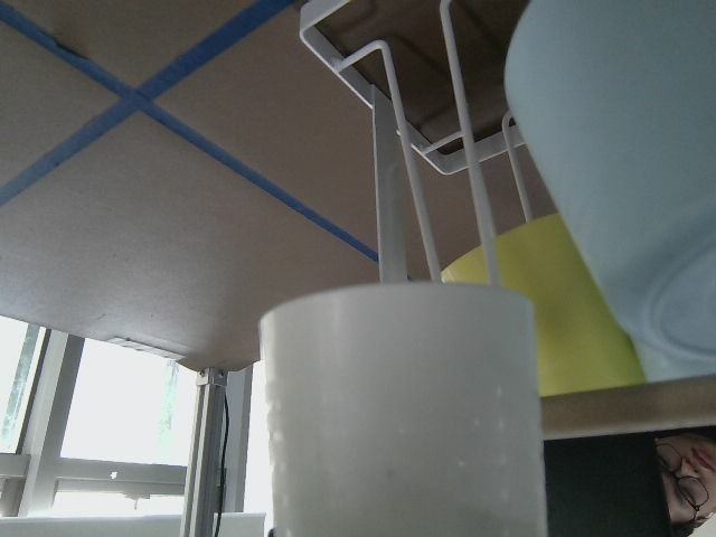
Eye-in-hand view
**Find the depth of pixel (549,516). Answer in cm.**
Its depth is about 54.7 centimeters.

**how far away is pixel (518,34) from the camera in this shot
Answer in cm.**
Roughly 14.0 centimeters.

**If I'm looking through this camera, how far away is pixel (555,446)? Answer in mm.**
About 571 millimeters.

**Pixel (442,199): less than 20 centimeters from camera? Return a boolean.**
False

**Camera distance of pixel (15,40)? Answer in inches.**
Estimated at 9.2 inches.

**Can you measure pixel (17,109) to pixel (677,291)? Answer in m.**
Estimated: 0.312 meters.

